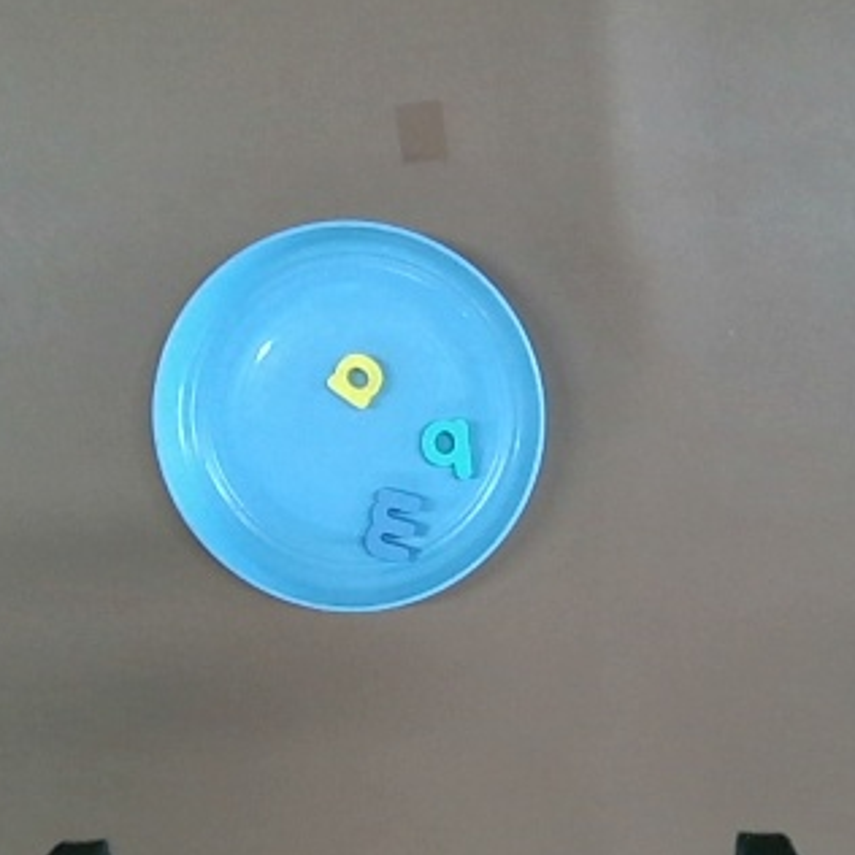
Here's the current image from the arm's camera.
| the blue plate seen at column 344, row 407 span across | 0.198 meters |
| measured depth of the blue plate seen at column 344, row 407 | 0.548 meters |
